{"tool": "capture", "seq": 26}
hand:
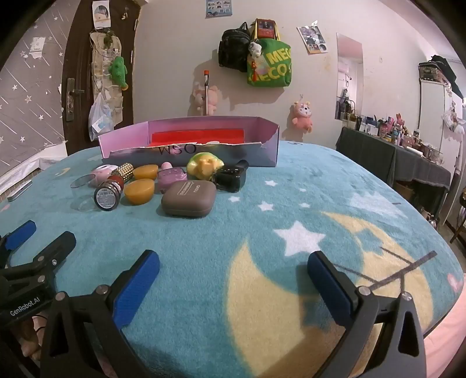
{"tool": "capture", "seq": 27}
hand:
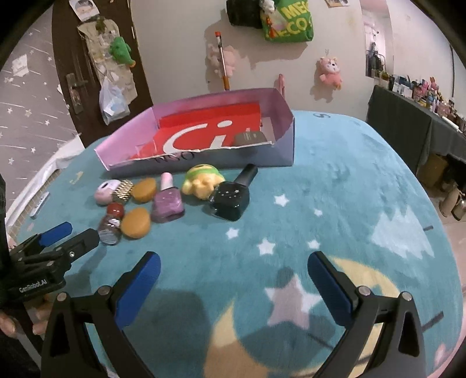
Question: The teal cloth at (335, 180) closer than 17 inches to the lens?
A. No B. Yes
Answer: B

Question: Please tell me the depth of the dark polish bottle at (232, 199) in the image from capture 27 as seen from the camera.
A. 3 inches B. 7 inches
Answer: B

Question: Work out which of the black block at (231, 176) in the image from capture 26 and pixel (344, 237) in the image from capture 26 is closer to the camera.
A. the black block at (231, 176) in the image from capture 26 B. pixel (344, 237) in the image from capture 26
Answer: B

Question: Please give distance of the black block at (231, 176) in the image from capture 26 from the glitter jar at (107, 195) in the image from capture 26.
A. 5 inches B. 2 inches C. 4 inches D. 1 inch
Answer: A

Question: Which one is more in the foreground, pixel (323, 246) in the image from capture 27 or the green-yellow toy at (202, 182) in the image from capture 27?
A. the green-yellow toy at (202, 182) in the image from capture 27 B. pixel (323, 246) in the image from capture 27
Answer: B

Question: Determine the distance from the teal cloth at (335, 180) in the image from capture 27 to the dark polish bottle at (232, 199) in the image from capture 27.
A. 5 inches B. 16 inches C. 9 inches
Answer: A

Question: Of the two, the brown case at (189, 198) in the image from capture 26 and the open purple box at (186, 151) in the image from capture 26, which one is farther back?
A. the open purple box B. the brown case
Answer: A

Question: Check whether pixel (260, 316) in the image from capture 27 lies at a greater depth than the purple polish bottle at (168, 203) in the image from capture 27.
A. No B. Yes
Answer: A

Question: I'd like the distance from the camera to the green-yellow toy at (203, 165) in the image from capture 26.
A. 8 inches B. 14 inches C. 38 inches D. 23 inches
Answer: A

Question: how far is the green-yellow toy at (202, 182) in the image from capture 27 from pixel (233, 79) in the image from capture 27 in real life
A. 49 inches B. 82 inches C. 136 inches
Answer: A

